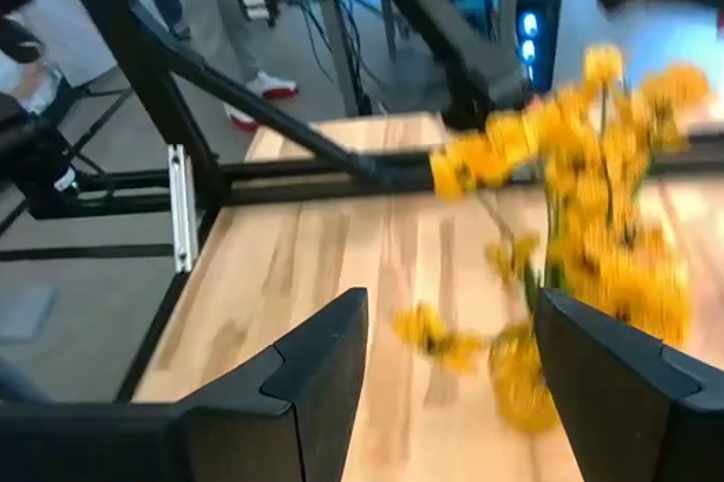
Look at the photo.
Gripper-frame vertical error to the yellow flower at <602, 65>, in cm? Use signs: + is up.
+5.6
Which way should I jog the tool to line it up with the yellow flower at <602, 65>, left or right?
right
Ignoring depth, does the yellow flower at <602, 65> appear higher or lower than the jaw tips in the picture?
higher
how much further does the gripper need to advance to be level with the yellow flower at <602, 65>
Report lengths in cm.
14.7
